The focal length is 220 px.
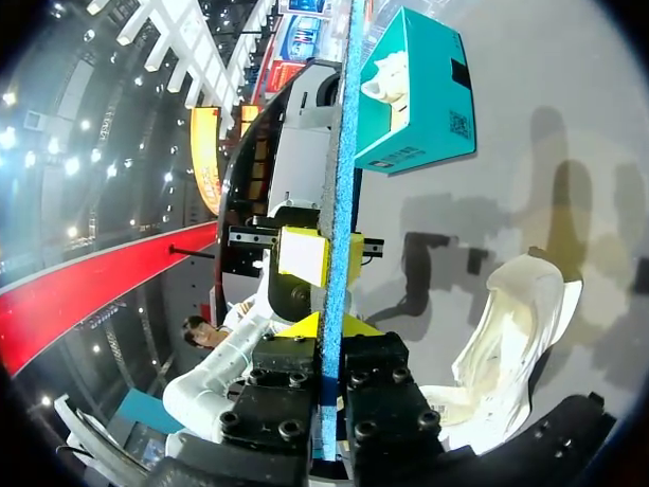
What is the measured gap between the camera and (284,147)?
2378 mm

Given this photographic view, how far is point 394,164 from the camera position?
49.9 cm

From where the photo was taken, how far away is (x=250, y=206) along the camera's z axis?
2543 millimetres

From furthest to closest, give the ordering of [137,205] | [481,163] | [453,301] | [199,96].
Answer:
1. [199,96]
2. [137,205]
3. [453,301]
4. [481,163]

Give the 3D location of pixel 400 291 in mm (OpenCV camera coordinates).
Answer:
(187, 120, 524)

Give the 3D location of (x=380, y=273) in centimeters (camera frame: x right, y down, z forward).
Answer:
(16.7, 9.1, 65.5)

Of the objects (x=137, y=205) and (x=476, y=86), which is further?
(x=137, y=205)

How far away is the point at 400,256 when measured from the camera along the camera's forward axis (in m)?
0.545

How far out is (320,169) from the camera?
2510mm

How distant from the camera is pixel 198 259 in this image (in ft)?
20.198

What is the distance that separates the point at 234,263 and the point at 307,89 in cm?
236.0

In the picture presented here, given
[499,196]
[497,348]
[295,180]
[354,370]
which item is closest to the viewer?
[354,370]

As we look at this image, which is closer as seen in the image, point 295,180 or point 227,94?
point 295,180

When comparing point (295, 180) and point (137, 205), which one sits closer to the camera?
point (295, 180)

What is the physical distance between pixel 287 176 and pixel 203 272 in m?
5.308

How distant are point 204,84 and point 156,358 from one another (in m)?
8.961

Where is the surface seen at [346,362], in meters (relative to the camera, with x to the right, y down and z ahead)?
(0.008, 0.046, 0.078)

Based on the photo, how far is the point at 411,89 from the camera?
25.2 cm

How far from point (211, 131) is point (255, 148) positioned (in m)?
4.533

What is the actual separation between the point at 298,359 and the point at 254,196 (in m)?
2.653

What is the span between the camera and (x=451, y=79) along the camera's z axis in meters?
0.260

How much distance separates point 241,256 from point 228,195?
77.0 centimetres

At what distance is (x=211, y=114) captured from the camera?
5313mm
